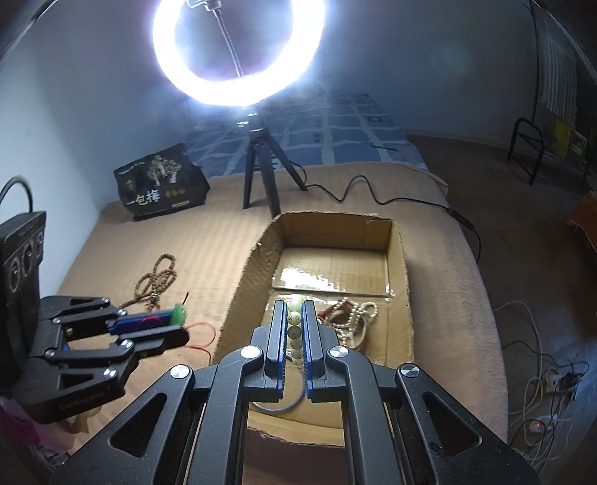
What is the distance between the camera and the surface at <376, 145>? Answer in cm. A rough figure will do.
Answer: 59 cm.
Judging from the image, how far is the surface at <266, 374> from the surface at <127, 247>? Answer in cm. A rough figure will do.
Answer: 53 cm.
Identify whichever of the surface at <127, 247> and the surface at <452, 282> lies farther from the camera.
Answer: The surface at <127, 247>.
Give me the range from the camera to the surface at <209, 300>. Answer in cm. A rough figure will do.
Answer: 31 cm.
